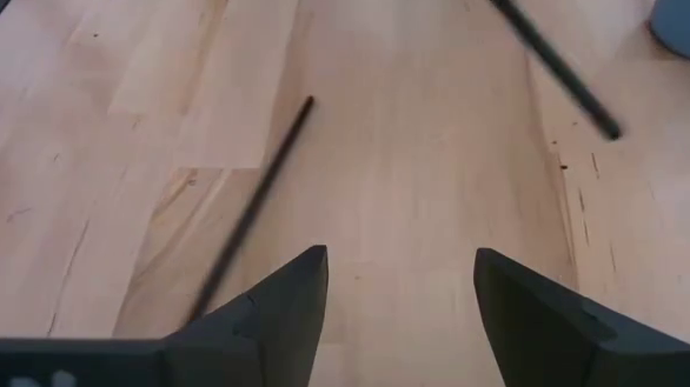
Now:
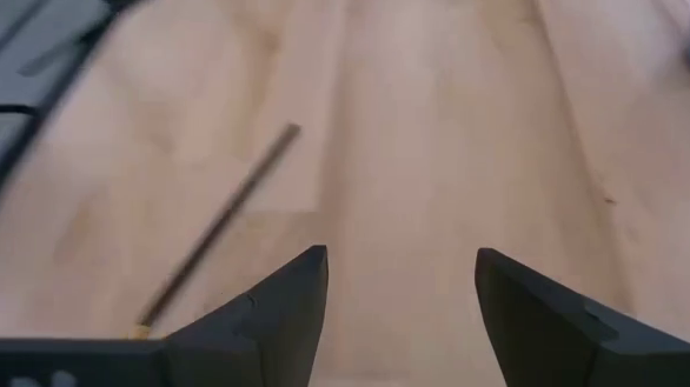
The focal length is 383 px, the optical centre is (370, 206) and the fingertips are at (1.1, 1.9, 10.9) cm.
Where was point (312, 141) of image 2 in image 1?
[264, 97]
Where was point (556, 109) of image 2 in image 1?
[517, 74]
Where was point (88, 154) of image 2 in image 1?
[7, 101]
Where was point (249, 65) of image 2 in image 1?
[198, 16]
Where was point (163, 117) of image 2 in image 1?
[97, 64]
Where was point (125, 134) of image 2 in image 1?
[52, 81]
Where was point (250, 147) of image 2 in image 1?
[193, 103]
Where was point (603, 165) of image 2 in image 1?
[559, 130]
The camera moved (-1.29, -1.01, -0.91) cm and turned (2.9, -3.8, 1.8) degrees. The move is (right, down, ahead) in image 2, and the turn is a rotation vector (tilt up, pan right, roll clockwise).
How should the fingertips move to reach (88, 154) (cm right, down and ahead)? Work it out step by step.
In image 1: (7, 101)
Lens distortion: small
Without the rotation = (7, 101) rotated by (-2.9, 3.8, -1.8) degrees = (54, 137)
Parallax in x = 54 - 88 = -34 px
Pixels from centre = 54 - 370 = -316 px
Depth = (focal length × move right - pixels from centre × move ahead) / parallax = (383 × (-1.29) - (-316) × (-0.91)) / (-34) = (-494.07 - 287.56) / (-34) = -781.63 / (-34) = 23.0 cm
Right of the camera ≈ -17.1 cm
Down from the camera ≈ -3.2 cm
From the fingertips = (right, down, depth) - fingertips = (-17.1, -3.2, 23.0) - (1.1, 1.9, 10.9) = (-18.2, -5.1, 12.1) cm
Between the fingers? no
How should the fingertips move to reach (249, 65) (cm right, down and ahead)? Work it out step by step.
In image 1: (198, 16)
Lens distortion: small
Without the rotation = (198, 16) rotated by (-2.9, 3.8, -1.8) degrees = (226, 49)
Parallax in x = 226 - 249 = -23 px
Pixels from centre = 226 - 370 = -144 px
Depth = (focal length × move right - pixels from centre × move ahead) / parallax = (383 × (-1.29) - (-144) × (-0.91)) / (-23) = (-494.07 - 131.04) / (-23) = -625.11 / (-23) = 27.2 cm
Right of the camera ≈ -8.7 cm
Down from the camera ≈ -10.2 cm
From the fingertips = (right, down, depth) - fingertips = (-8.7, -10.2, 27.2) - (1.1, 1.9, 10.9) = (-9.8, -12.1, 16.3) cm
Between the fingers? no
